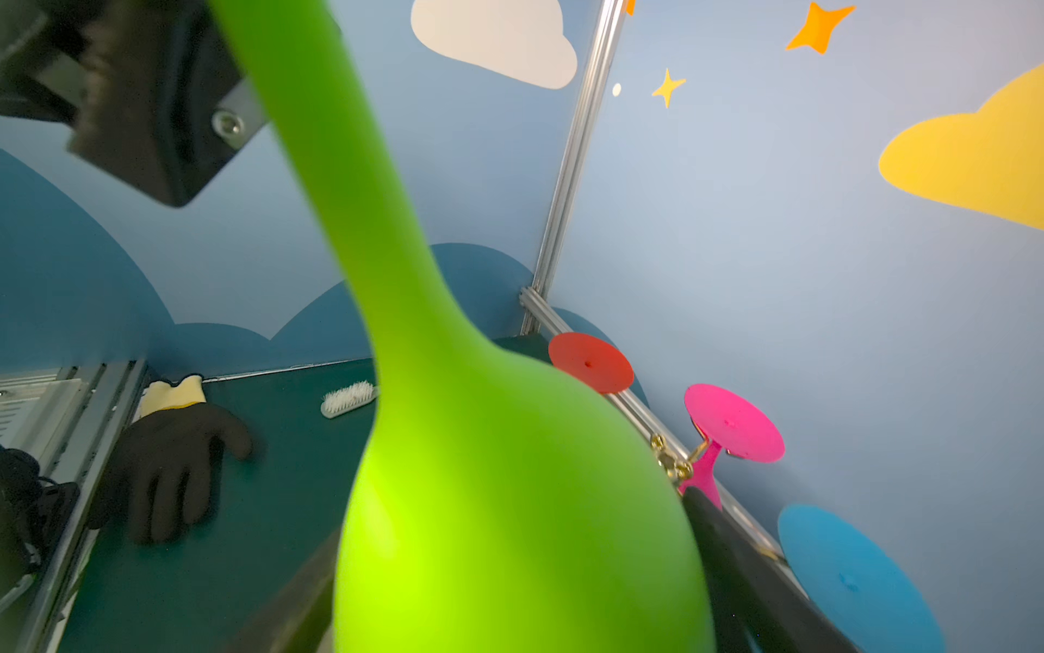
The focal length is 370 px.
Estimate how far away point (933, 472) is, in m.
0.37
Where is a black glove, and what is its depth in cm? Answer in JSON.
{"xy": [161, 454], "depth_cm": 44.1}
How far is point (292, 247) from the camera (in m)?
0.62
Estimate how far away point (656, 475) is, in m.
0.07
